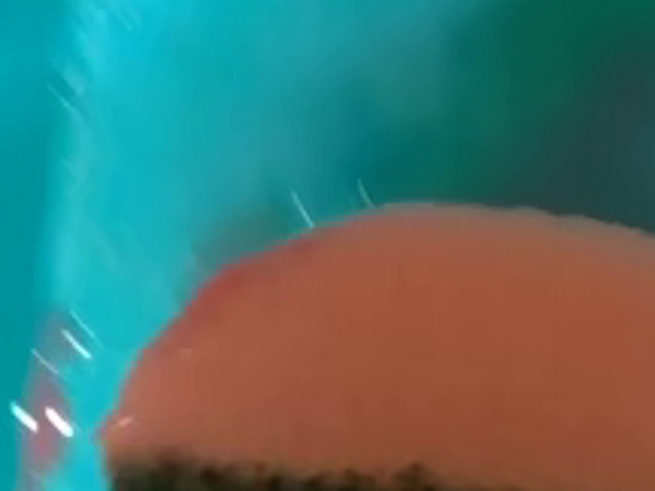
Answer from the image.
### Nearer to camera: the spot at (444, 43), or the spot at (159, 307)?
The spot at (444, 43)

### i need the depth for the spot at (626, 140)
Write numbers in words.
One hundred twenty-nine millimetres

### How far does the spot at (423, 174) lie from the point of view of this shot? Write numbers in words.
One hundred forty millimetres

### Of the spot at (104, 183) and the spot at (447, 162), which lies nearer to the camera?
The spot at (447, 162)

